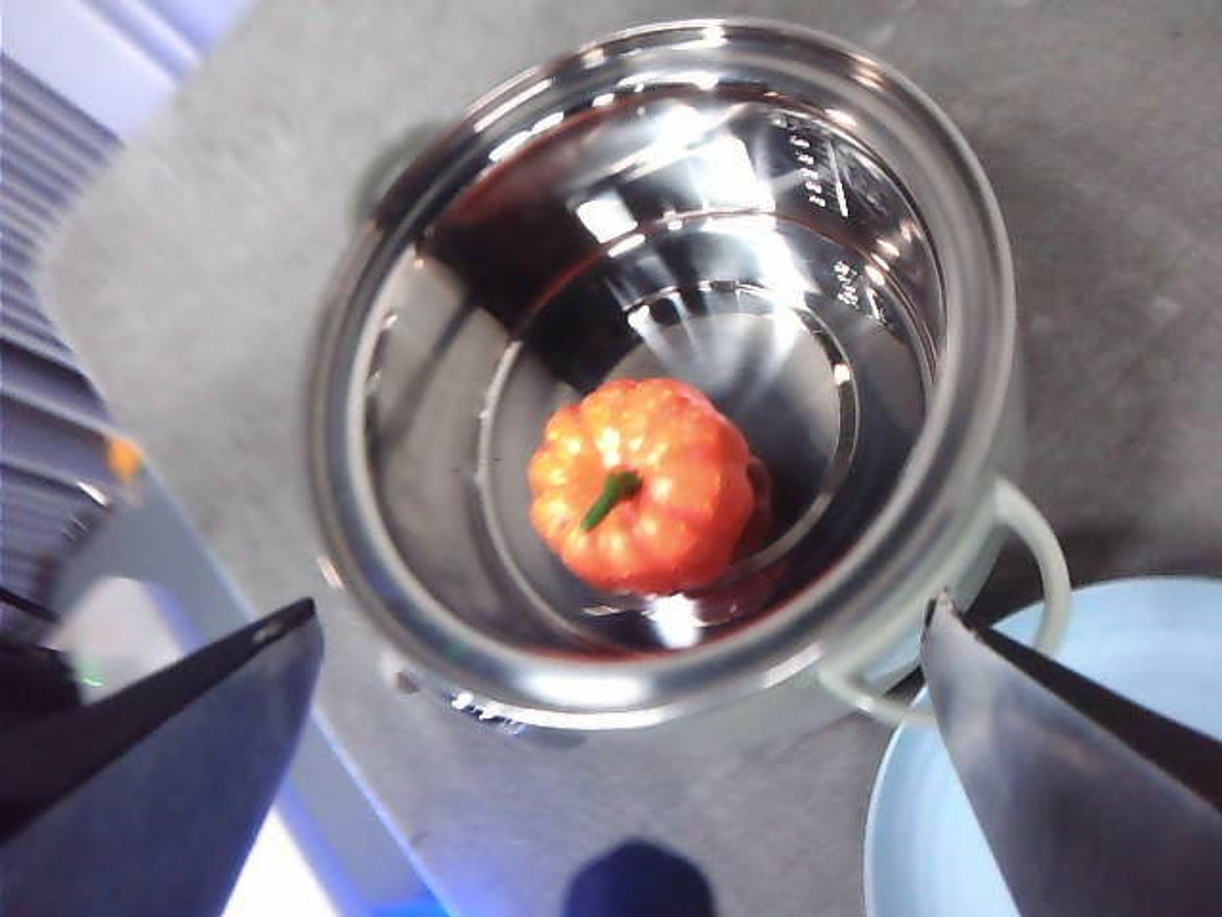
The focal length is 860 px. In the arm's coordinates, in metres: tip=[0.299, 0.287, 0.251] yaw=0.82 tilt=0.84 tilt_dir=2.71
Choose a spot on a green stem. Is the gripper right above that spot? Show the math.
Green stem: pixel (606, 501)
Spot straight below the gripper: (762, 714)
Gap right in the image ≈ -0.046 m
Gap up in the image ≈ 0.067 m
Image right, in the arm's axes = (cos(yaw), sin(yaw)) = (cos(0.82), sin(0.82)) = (0.682, 0.731)
Image up, in the arm's axes = (-sin(yaw), cos(yaw)) = (-0.731, 0.682)
Move = gap right × image right + gap up × image up = -0.046 × (0.682, 0.731) + 0.067 × (-0.731, 0.682) = (-0.080, 0.012) m
Target = tip + move = (0.299, 0.287) + (-0.080, 0.012) = (0.219, 0.299) m
Length of the move = √((-0.080)² + 0.012²) = 0.081 m
Lined up (within 0.02 m)? 0.081 ≥ 0.02, so no
